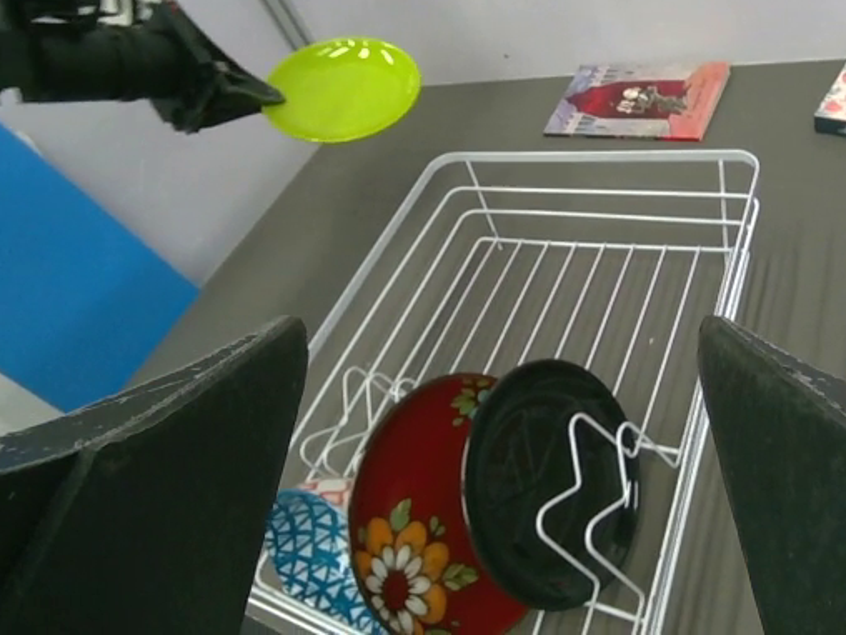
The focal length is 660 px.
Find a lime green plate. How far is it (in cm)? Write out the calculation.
Position in the image: (348, 89)
Edge pixels: (280, 90), (418, 90)
Size in the image = 418 - 280 = 138 px
Physical size ≈ 13.5 cm
Depth = focal length × physical size / size in the image = 660 × 13.5 / 138 = 64.6 cm
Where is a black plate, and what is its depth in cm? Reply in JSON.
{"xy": [515, 464], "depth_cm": 39.4}
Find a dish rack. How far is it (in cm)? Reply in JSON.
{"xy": [590, 259], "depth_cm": 63.7}
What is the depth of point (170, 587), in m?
0.089
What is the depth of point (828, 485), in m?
0.089
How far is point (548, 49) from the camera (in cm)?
87.1
